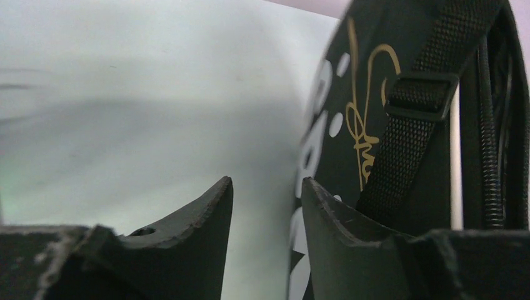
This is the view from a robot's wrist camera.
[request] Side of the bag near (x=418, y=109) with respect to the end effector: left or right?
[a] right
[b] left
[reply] a
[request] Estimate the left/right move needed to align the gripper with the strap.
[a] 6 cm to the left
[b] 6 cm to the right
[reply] b
